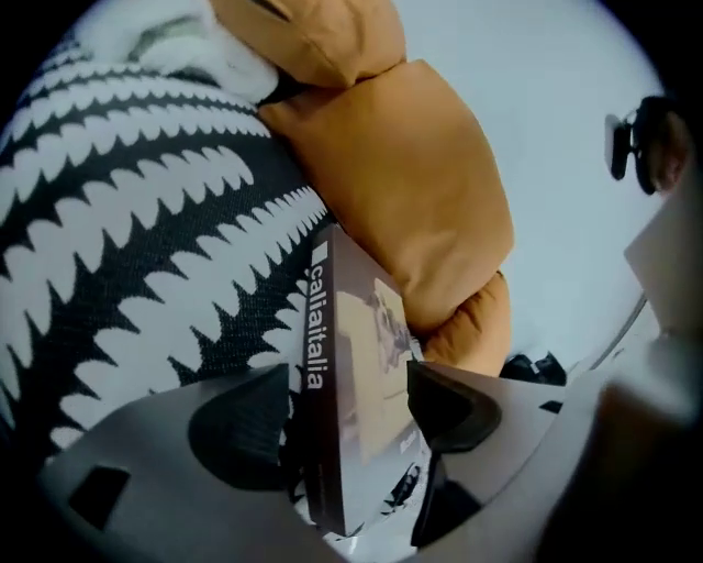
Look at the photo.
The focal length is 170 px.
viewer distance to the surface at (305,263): 151 mm
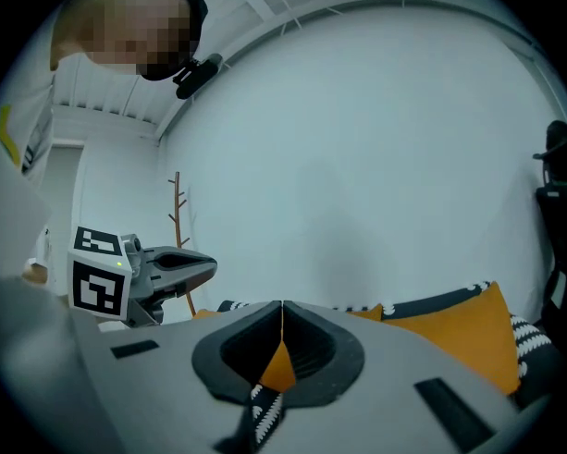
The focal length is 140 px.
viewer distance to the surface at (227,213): 874 mm
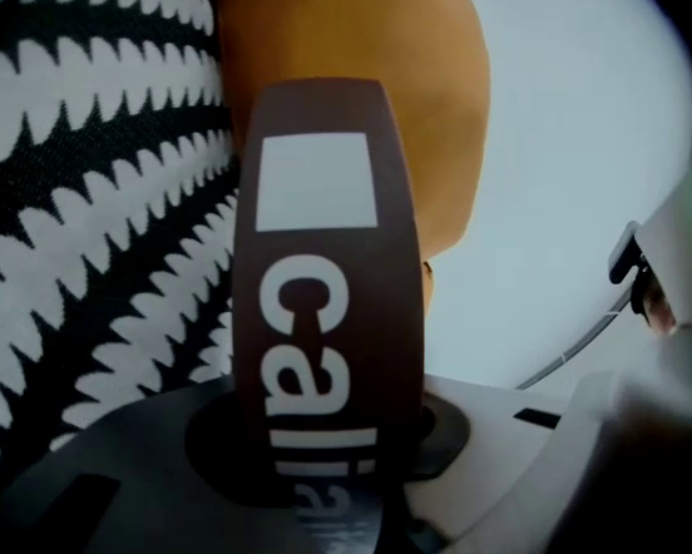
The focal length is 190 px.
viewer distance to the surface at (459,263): 646 mm
